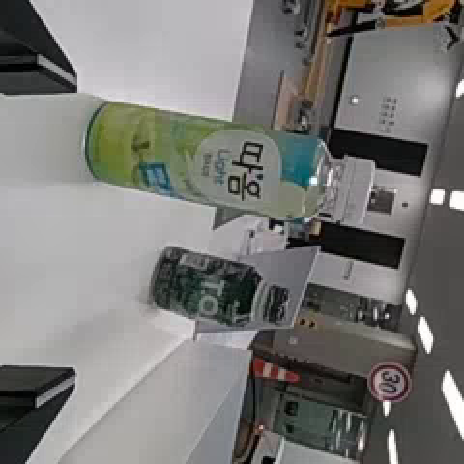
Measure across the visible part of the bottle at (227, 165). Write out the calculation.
True span ~ 4.9 cm
Endpoints: (219, 205), (236, 124)
Span in pixels = sqrt((236 - 219)**2 + (205 - 124)**2) = 83 px
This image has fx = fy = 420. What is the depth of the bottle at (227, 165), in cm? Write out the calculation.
Distance from the camera = focal length * true span / span in pixels = 420 * 4.9 / 83 = 24.8 cm
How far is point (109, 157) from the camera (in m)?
0.258
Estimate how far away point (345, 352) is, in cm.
808.7
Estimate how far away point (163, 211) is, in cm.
40.3
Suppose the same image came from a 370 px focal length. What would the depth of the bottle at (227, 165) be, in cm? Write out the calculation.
Distance from the camera = focal length * true span / span in pixels = 370 * 4.9 / 83 = 21.8 cm
